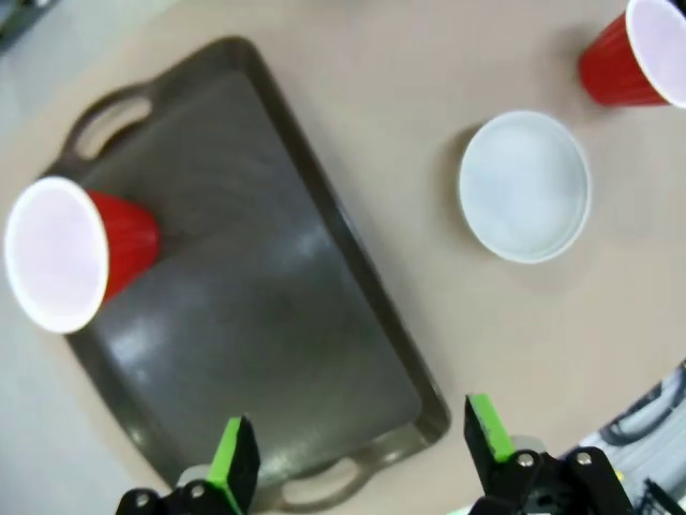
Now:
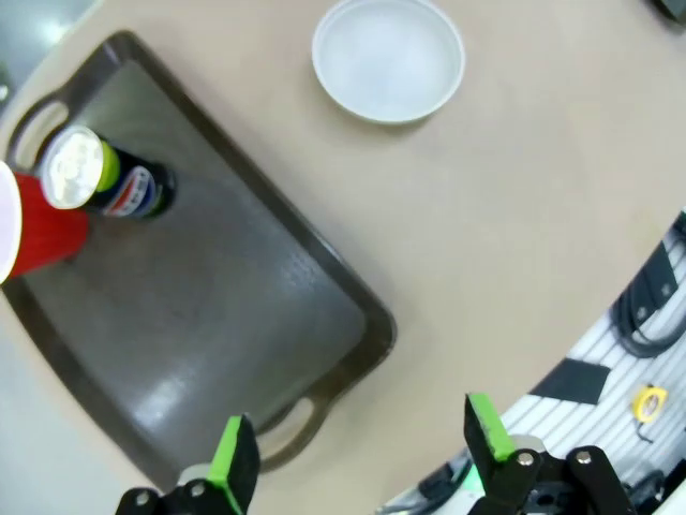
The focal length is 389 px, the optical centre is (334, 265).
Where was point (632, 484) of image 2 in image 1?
out of view
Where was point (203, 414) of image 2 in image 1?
hidden
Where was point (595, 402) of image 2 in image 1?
hidden
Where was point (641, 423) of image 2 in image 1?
hidden
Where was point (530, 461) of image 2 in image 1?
on the gripper
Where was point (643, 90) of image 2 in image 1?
out of view
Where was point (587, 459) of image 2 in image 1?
on the gripper
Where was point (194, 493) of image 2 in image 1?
on the gripper
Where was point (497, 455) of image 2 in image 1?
on the gripper
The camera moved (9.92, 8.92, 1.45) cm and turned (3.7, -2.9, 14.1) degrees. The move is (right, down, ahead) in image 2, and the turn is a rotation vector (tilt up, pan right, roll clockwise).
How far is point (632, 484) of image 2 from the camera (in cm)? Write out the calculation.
In image 1: out of view, so can't triangulate
Estimated depth ≈ 51.5 cm
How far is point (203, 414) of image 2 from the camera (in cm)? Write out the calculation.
In image 1: hidden, so can't triangulate
Estimated depth ≈ 31.7 cm
